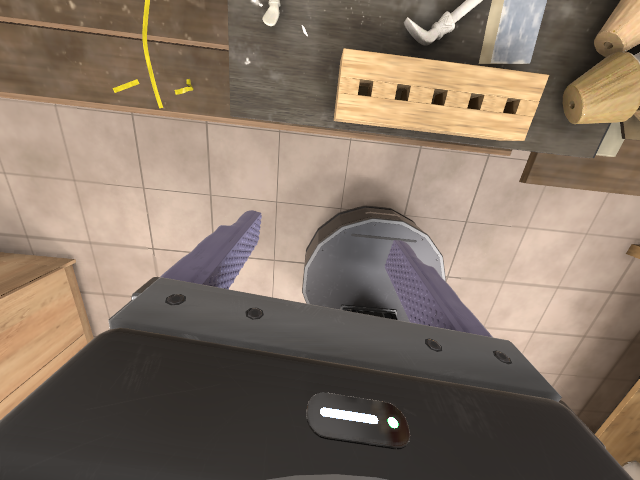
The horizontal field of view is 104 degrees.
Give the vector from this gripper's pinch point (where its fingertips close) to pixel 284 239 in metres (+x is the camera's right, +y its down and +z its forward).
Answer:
(-0.178, -0.003, 1.033)

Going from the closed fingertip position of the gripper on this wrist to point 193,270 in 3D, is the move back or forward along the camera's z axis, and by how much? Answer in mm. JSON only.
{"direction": "back", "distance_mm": 90}

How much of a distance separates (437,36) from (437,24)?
13mm

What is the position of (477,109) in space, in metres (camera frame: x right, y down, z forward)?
(0.217, -0.180, 0.344)

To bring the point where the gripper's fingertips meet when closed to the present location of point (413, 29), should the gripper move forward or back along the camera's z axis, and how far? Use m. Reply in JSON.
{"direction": "forward", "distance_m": 0.149}

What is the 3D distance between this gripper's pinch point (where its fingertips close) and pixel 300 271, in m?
1.115

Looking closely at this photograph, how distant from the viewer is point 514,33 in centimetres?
34.8

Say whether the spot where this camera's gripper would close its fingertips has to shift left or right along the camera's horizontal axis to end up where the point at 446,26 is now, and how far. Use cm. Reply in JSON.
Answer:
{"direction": "right", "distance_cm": 16.5}

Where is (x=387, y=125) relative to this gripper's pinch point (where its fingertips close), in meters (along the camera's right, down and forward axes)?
(0.094, -0.166, 0.175)

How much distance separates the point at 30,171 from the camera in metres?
1.100

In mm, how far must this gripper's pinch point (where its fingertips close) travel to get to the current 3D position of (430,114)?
274

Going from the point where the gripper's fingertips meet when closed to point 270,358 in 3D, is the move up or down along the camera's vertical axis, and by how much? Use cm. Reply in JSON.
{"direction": "down", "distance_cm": 2.5}

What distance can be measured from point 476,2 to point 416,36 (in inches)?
3.20

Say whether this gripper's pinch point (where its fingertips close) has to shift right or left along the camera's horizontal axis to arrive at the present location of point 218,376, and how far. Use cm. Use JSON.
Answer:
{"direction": "left", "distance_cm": 2.4}

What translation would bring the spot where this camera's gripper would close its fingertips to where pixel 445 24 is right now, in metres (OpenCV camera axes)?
(0.163, -0.288, 0.147)

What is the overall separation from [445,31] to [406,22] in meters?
0.054

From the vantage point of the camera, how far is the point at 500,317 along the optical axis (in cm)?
139.1

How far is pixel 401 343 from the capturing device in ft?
0.223

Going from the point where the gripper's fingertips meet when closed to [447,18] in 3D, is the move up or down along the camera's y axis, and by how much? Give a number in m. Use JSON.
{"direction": "up", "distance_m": 0.293}

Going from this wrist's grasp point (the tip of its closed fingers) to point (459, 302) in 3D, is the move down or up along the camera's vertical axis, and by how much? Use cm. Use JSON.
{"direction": "down", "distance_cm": 2.9}
